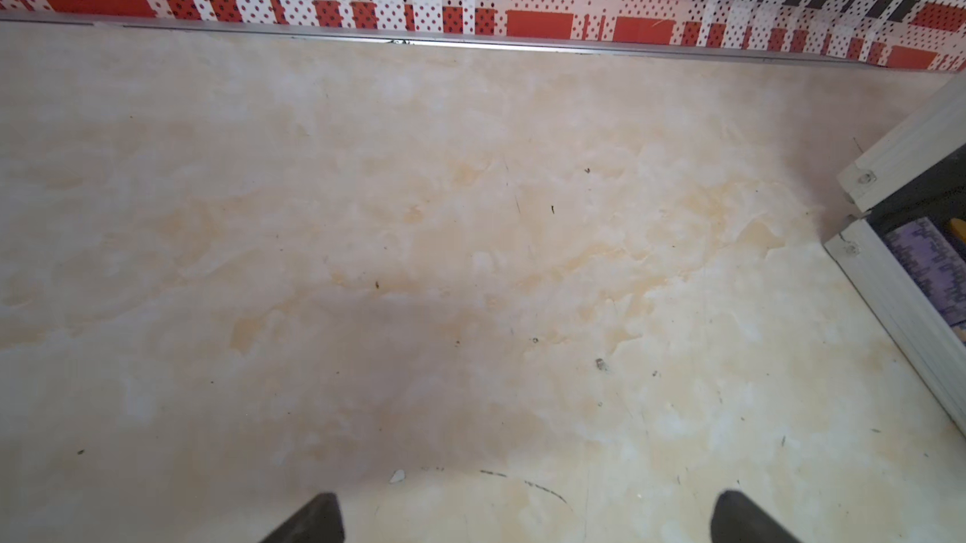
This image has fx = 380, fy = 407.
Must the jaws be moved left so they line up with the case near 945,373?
No.

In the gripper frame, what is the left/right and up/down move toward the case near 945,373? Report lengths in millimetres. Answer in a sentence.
Move 283 millimeters to the right and 70 millimeters down.

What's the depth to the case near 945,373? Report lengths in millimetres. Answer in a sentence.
The case near 945,373 sits about 255 millimeters away.

